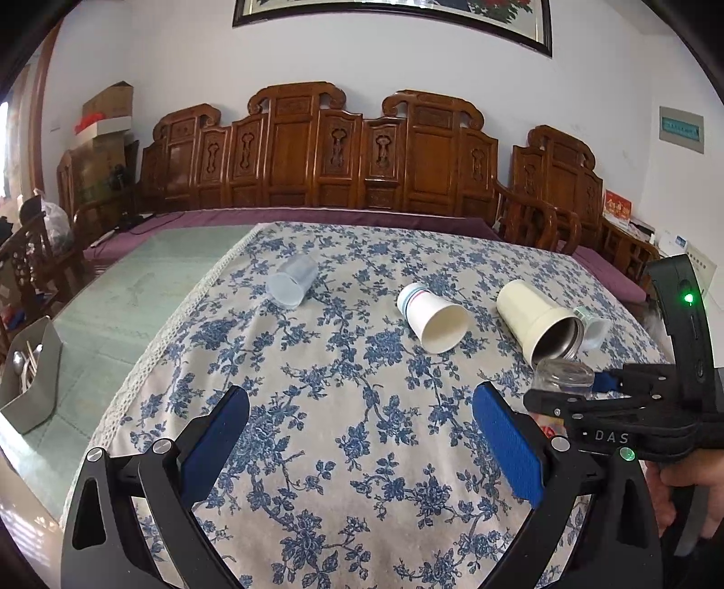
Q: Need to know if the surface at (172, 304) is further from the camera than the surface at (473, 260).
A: No.
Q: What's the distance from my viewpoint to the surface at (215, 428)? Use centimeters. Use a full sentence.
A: The surface at (215, 428) is at a depth of 8.3 cm.
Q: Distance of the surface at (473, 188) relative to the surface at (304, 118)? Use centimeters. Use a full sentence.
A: The straight-line distance between the surface at (304, 118) and the surface at (473, 188) is 92.3 cm.
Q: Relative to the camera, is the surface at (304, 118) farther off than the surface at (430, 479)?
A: Yes.
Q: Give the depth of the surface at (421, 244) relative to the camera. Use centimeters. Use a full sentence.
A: The camera is separated from the surface at (421, 244) by 65.1 cm.
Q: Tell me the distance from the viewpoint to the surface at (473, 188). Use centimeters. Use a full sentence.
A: In this image, the depth of the surface at (473, 188) is roughly 123.7 cm.
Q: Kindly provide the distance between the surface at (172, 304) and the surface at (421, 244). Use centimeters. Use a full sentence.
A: The distance of the surface at (172, 304) from the surface at (421, 244) is about 55.1 cm.
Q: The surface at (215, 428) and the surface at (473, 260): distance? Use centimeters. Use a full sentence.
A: Taking depth into account, the surface at (215, 428) and the surface at (473, 260) are 61.8 cm apart.
